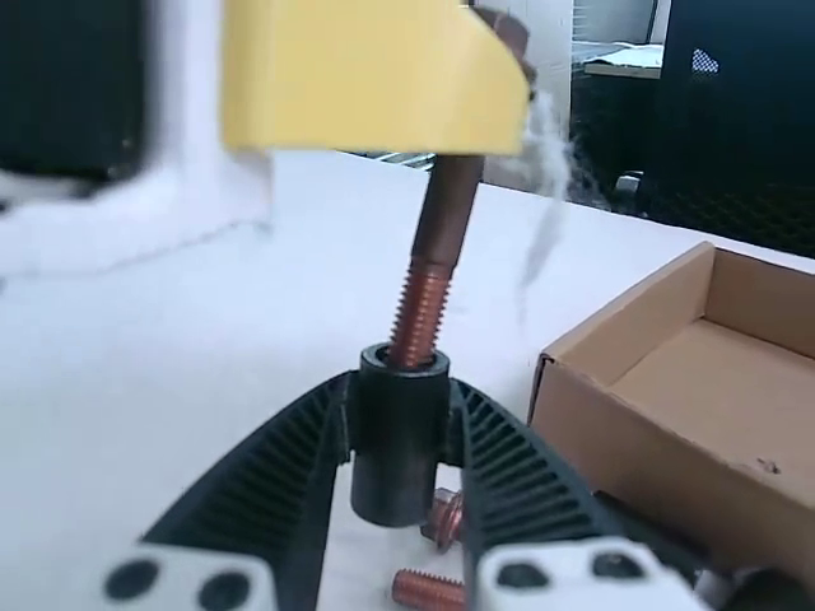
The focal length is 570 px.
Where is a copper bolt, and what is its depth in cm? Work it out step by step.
Position in the image: (442, 528)
Edges: (435, 543), (456, 492)
Size in pixels = sqrt((456 - 435)^2 + (543 - 492)^2) = 55 px
Actual size: about 1.7 cm
Depth = focal length * actual size / size in pixels = 570 * 1.7 / 55 = 17.6 cm
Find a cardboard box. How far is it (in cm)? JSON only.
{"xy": [678, 397], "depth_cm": 25.8}
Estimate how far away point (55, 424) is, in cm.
24.6
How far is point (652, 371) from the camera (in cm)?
27.3
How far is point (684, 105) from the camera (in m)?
0.678
